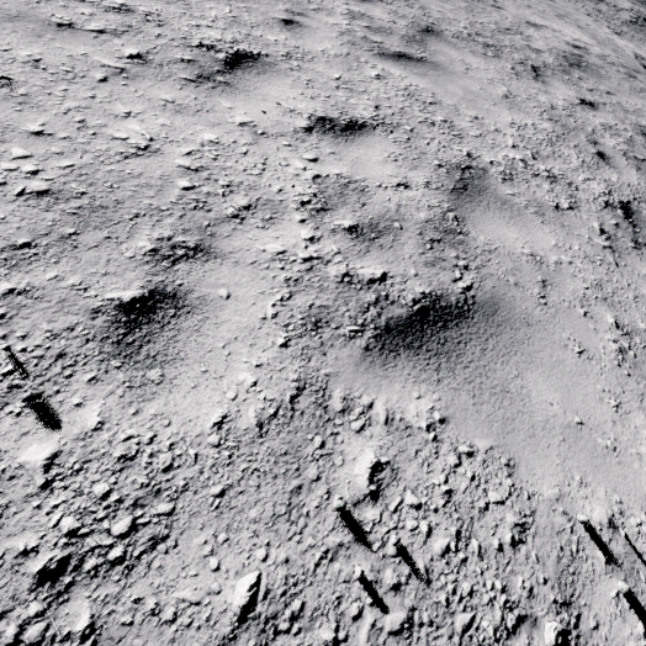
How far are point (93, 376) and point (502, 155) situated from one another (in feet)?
13.3

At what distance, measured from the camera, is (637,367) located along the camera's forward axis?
251cm

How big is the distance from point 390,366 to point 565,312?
1.59m

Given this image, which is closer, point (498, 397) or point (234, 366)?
point (234, 366)

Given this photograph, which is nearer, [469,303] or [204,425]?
[204,425]

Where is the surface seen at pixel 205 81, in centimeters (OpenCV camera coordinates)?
(-85, -176, 306)

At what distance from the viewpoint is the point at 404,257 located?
2.43m

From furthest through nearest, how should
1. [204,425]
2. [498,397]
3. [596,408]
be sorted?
[596,408], [498,397], [204,425]

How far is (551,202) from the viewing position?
3624 mm

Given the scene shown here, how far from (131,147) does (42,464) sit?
183cm

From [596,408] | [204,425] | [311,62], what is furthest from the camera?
[311,62]

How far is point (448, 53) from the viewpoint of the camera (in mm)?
5623

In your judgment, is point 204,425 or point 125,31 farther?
point 125,31

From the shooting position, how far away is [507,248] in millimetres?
2861

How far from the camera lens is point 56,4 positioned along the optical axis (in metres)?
3.13

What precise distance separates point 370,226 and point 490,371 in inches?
45.5

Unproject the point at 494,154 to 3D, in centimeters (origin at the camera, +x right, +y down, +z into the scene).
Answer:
(170, -164, 390)

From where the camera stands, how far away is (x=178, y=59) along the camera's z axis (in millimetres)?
3152

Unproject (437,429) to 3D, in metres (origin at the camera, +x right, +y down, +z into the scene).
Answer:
(0.50, 0.47, 1.68)

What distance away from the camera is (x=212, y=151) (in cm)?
254

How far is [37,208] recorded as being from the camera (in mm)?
1850

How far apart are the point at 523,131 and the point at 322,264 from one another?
3896 mm

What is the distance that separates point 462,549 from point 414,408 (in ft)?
1.88
